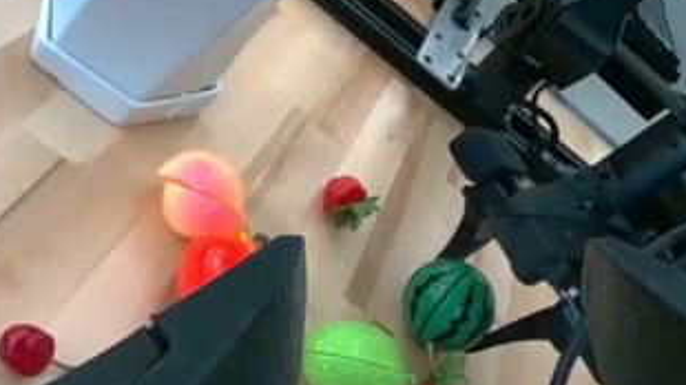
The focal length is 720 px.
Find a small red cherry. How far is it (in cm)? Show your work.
Pixel: (25, 344)
Endpoints: (7, 329), (46, 368)
Size in pixels = √((46 - 7)² + (368 - 329)²) = 55 px
Physical size ≈ 2.5 cm
Distance = focal length · physical size / size in pixels = 720 · 2.5 / 55 = 32.7 cm
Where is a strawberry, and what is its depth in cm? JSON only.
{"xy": [348, 204], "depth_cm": 50.5}
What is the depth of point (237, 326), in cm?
7.5
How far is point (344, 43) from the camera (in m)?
0.672
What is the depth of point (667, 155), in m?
0.413
